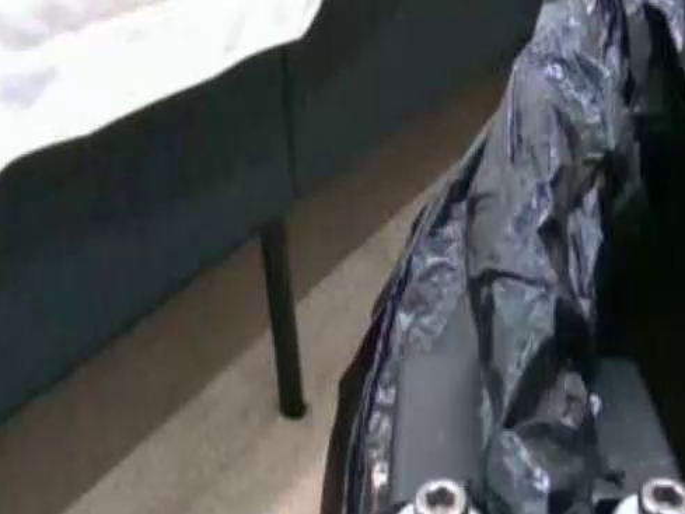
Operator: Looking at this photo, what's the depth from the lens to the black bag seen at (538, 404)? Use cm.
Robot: About 9.7 cm from the camera.
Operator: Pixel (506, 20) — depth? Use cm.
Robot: Close to 83.7 cm.
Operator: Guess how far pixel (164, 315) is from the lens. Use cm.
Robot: Around 82.8 cm.
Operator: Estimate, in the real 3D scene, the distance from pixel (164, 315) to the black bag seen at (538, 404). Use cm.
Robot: ~76.7 cm
